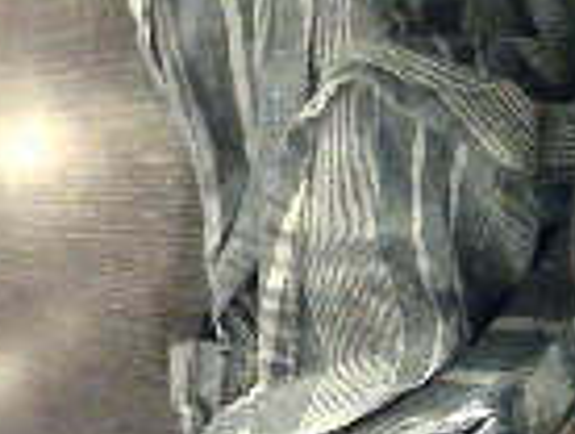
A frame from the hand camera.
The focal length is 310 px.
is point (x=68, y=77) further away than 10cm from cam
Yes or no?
No

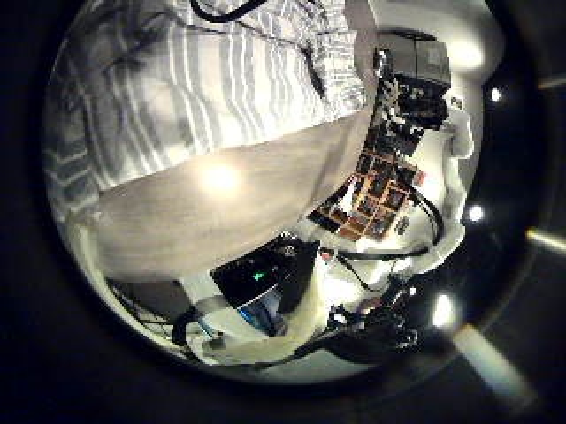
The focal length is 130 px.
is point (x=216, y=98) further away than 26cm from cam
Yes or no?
No

